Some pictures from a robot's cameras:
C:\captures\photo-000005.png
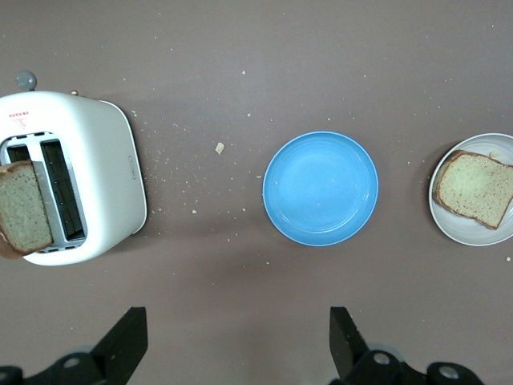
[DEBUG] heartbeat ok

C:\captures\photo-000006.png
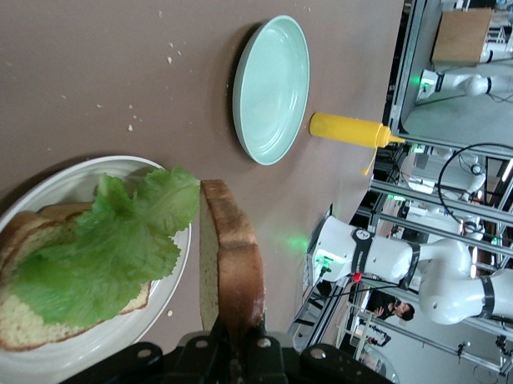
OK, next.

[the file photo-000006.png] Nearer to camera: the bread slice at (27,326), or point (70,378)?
point (70,378)
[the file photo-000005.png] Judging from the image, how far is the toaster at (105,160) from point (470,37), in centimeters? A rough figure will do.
approximately 61 cm
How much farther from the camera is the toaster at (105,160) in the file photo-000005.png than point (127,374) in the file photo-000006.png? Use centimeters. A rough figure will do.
32 cm
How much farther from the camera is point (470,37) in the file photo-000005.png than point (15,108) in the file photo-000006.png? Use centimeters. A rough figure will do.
30 cm
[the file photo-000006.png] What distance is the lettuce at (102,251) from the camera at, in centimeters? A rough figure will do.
approximately 25 cm
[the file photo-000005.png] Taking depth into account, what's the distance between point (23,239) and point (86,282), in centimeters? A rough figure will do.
approximately 26 cm
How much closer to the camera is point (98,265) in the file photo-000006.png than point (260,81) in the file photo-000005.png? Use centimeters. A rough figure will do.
27 cm
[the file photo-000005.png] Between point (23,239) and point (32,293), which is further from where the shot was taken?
point (32,293)
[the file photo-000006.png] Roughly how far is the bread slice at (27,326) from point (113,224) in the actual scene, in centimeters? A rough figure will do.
approximately 9 cm
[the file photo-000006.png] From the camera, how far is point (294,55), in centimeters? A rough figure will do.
approximately 50 cm
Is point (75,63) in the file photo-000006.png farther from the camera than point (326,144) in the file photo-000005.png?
no
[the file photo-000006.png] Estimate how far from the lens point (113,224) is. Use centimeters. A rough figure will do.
approximately 26 cm
